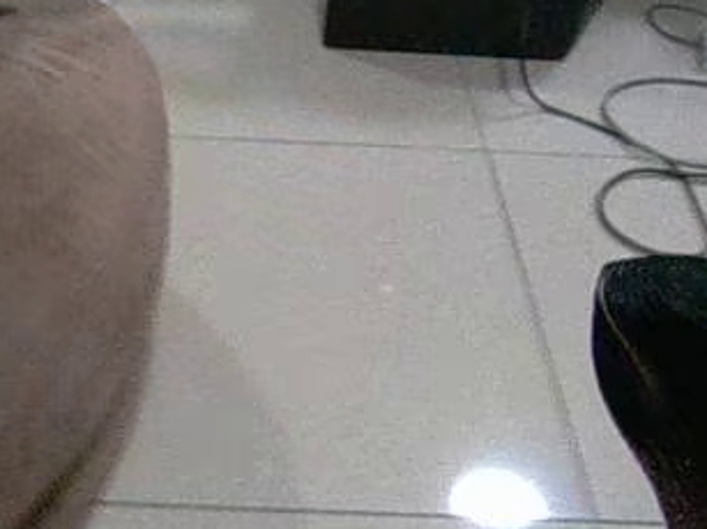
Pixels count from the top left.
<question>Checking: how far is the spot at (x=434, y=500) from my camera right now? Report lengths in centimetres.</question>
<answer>The estimated depth of the spot at (x=434, y=500) from the camera is 95 cm.</answer>
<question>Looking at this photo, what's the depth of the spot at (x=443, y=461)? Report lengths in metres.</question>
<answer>The spot at (x=443, y=461) appears at a camera distance of 0.98 m.</answer>
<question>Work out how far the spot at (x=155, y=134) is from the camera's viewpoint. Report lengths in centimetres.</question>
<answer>From the lens, the spot at (x=155, y=134) is about 74 cm away.</answer>
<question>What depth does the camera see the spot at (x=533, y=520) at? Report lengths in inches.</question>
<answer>The spot at (x=533, y=520) sits 37 in from the camera.</answer>
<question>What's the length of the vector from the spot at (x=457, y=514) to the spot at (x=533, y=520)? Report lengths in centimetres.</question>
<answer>A straight line from the spot at (x=457, y=514) to the spot at (x=533, y=520) would be 7 cm long.</answer>
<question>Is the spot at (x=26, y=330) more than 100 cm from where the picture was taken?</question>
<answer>no</answer>
